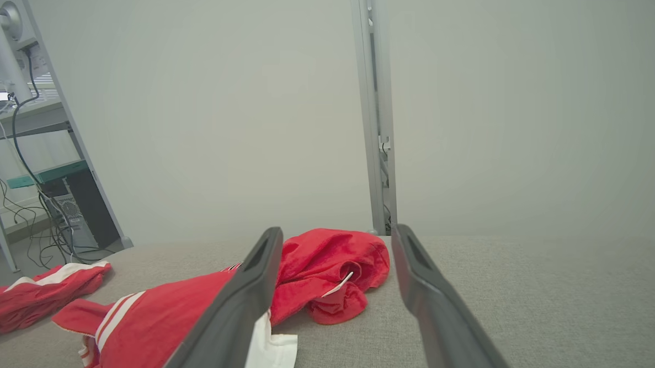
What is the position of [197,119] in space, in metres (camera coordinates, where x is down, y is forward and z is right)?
(-0.180, 0.782, -0.363)

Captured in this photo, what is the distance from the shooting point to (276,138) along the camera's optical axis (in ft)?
2.43

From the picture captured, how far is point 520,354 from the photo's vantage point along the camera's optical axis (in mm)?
207

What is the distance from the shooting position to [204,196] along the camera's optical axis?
844mm

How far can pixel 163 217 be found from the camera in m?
0.91

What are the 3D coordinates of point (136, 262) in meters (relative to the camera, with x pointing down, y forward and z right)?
(0.146, 0.494, -0.357)

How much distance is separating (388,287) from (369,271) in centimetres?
3.0

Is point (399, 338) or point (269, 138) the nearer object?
point (399, 338)

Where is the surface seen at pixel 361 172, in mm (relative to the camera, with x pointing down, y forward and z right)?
(-31, 709, 87)

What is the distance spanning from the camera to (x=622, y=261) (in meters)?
0.31

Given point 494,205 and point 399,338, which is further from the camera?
point 494,205

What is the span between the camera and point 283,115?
722 millimetres

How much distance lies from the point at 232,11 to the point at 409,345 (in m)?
0.78

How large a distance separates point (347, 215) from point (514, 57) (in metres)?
0.51

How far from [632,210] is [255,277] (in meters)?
0.86

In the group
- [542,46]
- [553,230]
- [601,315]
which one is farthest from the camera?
[553,230]

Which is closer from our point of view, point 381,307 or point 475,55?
point 381,307

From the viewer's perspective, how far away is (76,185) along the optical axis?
133.3cm

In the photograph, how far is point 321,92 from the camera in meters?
0.69

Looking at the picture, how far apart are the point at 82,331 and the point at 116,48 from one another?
0.84m

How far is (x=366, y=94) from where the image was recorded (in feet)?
2.19

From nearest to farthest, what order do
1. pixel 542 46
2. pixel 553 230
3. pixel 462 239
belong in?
pixel 462 239 < pixel 542 46 < pixel 553 230

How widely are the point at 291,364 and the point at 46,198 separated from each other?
156.9 centimetres
